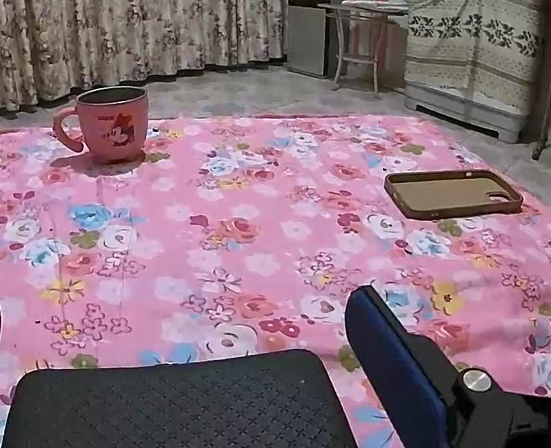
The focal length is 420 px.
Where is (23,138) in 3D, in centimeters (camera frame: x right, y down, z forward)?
(-32.7, -10.8, 47.4)

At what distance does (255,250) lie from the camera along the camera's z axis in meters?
0.32

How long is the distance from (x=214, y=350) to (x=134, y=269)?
95 millimetres

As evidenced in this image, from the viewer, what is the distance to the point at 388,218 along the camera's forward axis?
1.198 feet

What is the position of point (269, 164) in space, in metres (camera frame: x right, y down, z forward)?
(-0.006, -0.062, 0.448)

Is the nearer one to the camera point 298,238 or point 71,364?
point 71,364

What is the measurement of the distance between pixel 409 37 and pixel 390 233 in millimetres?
2215

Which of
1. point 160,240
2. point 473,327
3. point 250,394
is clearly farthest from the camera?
point 160,240

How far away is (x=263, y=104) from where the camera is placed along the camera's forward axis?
2.24m

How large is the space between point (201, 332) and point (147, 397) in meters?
0.07

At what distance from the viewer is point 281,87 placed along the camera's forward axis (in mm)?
2590

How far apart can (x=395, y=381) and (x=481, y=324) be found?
0.19 m

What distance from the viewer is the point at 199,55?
2.71 m

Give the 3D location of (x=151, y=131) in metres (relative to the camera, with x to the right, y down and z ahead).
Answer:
(-0.155, -0.116, 0.506)

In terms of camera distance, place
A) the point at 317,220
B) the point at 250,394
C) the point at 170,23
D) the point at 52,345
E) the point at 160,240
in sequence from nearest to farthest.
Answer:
the point at 250,394 < the point at 52,345 < the point at 160,240 < the point at 317,220 < the point at 170,23

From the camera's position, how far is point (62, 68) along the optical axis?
6.739 feet

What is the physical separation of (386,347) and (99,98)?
0.44 meters

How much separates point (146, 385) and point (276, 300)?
0.355ft

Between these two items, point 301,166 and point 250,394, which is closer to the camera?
point 250,394

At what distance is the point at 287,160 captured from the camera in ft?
1.52

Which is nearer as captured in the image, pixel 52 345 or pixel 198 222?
pixel 52 345

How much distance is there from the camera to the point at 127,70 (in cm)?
239.6

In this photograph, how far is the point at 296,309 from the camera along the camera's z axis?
0.854 ft
